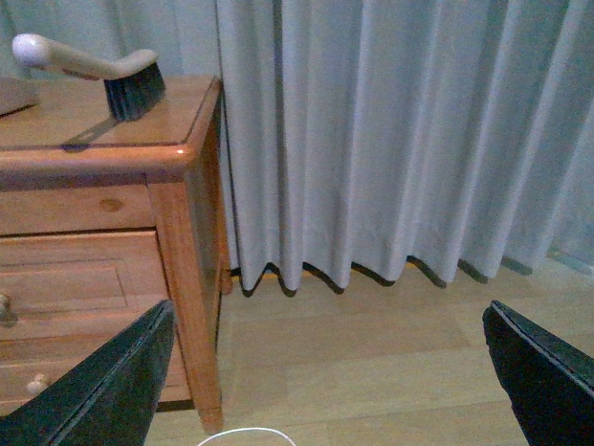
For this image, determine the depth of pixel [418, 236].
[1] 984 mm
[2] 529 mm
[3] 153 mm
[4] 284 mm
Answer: [1] 984 mm
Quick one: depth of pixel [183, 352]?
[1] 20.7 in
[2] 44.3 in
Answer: [1] 20.7 in
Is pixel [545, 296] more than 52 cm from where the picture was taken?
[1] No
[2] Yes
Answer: [2] Yes
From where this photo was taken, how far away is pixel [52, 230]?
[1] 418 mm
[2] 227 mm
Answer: [1] 418 mm
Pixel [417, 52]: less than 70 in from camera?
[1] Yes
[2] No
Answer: [1] Yes
